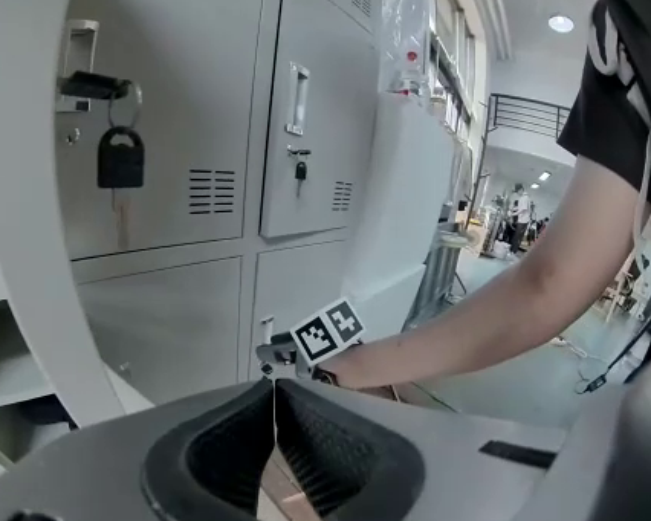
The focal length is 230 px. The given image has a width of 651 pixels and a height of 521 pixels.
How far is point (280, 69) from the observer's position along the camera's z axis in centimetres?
28.8

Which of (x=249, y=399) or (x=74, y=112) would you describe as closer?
(x=249, y=399)

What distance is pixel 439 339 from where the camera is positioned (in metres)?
0.28

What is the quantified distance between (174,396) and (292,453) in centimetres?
40.6

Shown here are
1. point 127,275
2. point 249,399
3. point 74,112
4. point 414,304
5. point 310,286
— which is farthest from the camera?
point 414,304

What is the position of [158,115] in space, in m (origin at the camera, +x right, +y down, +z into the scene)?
(-0.181, -0.173, 0.195)

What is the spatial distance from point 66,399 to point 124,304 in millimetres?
259

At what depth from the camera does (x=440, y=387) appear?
1019 mm

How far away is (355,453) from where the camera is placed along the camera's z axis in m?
0.06

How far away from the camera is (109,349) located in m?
0.22

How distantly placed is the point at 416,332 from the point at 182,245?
1.118 ft

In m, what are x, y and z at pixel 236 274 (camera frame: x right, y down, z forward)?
(-0.146, 0.022, 0.360)

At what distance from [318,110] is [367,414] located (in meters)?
0.43

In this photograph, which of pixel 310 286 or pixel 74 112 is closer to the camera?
pixel 74 112

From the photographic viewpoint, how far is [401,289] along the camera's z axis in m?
0.83

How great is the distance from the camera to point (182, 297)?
29.6 centimetres

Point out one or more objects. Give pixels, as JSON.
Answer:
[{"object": "black padlock", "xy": [119, 161]}]

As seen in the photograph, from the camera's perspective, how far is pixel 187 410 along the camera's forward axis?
64 millimetres
